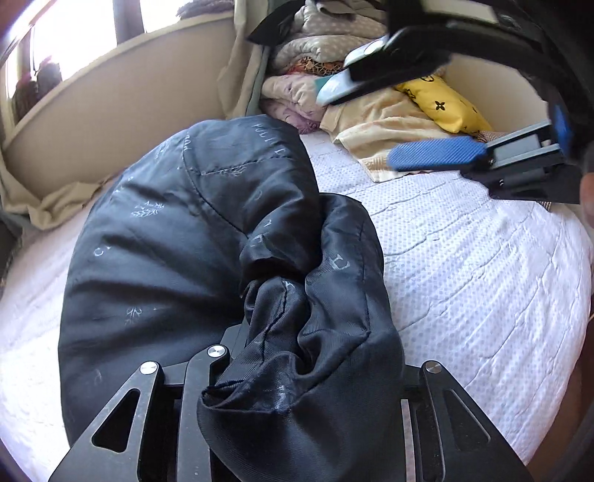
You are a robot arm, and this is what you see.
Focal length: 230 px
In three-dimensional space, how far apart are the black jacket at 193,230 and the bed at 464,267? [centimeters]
25 cm
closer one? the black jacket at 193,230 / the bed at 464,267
the black jacket
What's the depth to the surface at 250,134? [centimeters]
16 cm
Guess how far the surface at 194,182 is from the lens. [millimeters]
152 mm
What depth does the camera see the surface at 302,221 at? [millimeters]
107 mm
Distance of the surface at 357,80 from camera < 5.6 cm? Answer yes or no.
no
